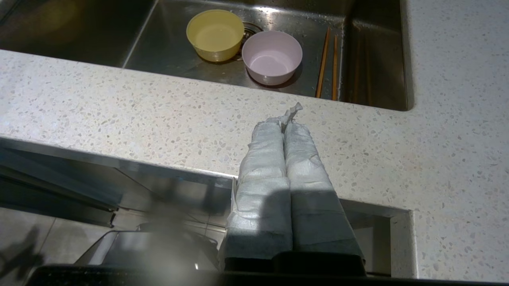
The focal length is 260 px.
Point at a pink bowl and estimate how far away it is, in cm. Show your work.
Position in the image: (271, 50)
Opposite edges: (246, 41), (294, 71)
Size in the image = √((294 − 246)² + (71 − 41)²) = 57 px
Physical size ≈ 11.8 cm
Distance = focal length × physical size ÷ size in the image = 260 × 11.8 ÷ 57 = 53.8 cm
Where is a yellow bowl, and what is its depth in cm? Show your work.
Position in the image: (214, 31)
Opposite edges: (187, 35), (243, 35)
Size in the image = 243 − 187 = 56 px
Physical size ≈ 11.7 cm
Distance = focal length × physical size ÷ size in the image = 260 × 11.7 ÷ 56 = 54.3 cm
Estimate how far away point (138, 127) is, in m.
0.253
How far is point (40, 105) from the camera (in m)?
0.260
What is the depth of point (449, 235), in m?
0.205
